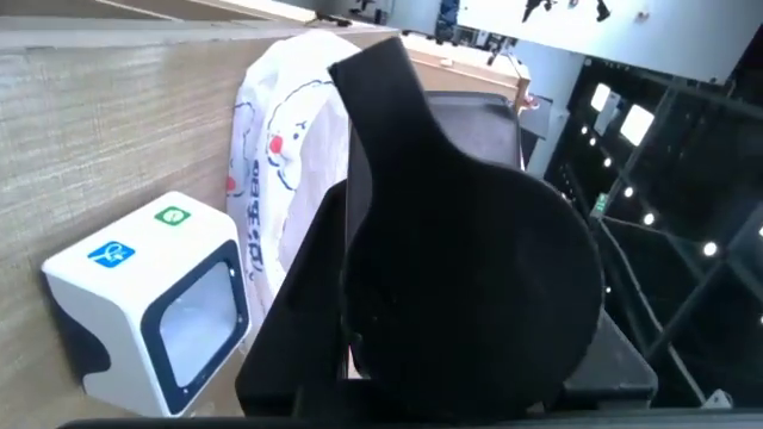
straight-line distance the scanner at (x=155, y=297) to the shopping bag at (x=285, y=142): 143 millimetres
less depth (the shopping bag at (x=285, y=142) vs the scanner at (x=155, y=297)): the scanner
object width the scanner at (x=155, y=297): 98 millimetres
